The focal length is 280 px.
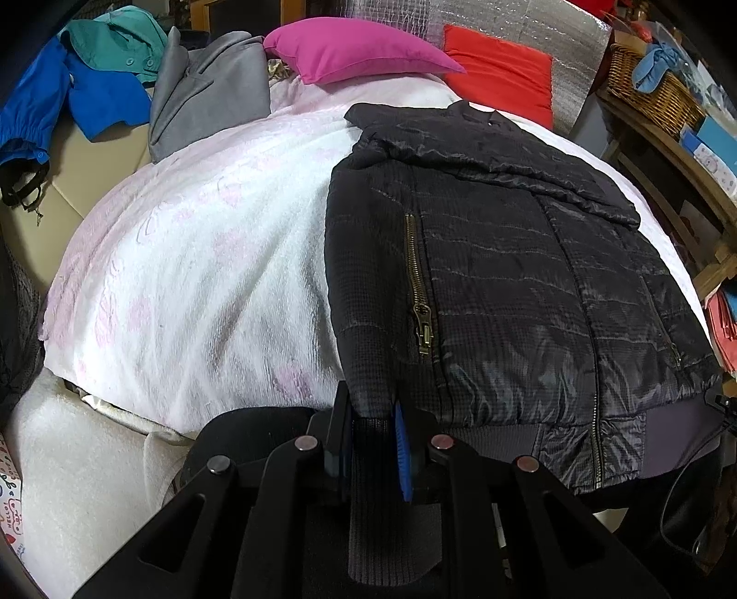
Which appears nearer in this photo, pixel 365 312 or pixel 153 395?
pixel 365 312

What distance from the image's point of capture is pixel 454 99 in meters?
0.51

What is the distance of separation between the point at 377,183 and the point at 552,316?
0.20m

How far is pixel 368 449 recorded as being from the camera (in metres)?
0.10

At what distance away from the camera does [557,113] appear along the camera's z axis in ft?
2.25

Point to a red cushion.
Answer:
[502, 74]

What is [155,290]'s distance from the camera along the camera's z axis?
219 millimetres

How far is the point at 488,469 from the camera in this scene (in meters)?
0.07

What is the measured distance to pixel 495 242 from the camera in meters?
0.24

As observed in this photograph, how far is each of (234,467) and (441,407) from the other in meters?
0.13

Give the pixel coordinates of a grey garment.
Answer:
[207,88]

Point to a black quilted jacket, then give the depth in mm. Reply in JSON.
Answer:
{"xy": [498, 277], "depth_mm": 215}

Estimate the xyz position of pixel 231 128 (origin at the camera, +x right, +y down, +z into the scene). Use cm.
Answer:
(-26.0, -35.1, 40.2)

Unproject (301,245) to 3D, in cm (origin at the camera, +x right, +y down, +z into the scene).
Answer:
(-5.9, -6.0, 23.9)

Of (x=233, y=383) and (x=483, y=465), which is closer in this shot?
(x=483, y=465)

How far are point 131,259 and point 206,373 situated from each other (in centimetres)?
19.7

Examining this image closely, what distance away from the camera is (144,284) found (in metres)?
0.22

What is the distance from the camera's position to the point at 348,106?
0.47 metres

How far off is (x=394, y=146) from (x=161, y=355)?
321 mm

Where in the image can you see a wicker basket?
(672, 106)

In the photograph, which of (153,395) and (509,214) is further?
(509,214)

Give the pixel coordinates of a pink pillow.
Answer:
[359, 49]
